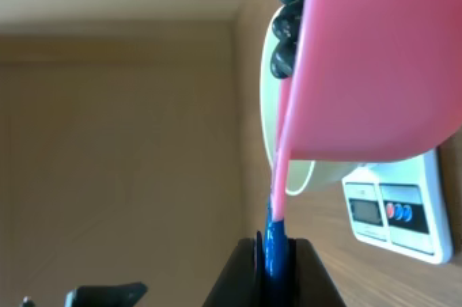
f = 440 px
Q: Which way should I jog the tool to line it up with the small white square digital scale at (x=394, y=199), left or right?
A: Right
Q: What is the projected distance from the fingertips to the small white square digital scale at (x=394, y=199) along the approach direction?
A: 23.6 centimeters
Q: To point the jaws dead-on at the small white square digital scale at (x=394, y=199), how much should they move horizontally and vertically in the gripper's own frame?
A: 9.9 centimeters to the right; 16.4 centimeters down
